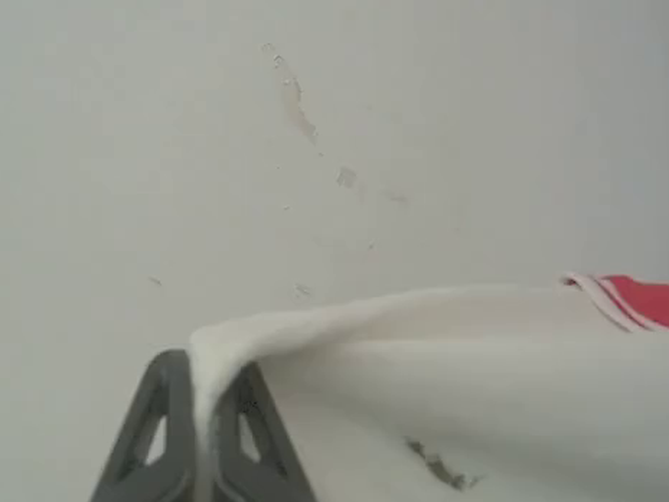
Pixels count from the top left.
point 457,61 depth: 653 mm
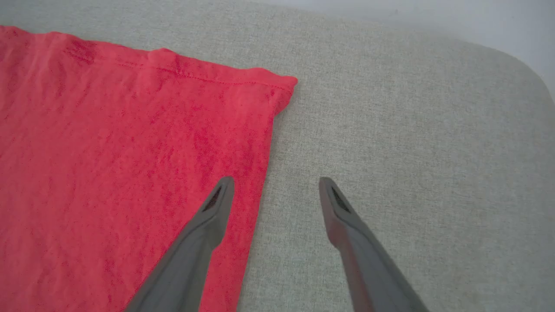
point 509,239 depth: 175 mm
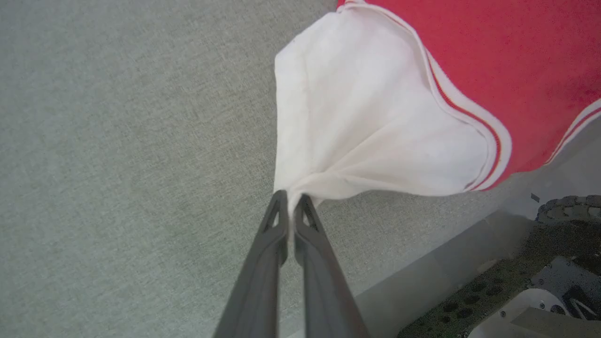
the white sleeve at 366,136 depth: 138 mm
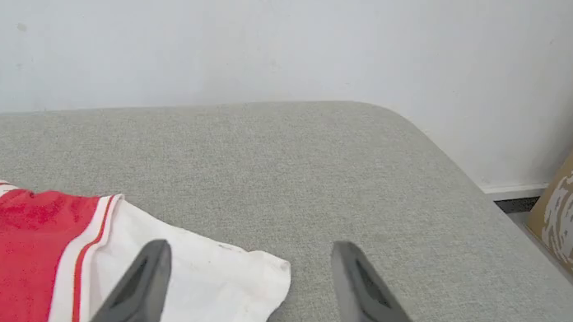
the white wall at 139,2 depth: 502 mm
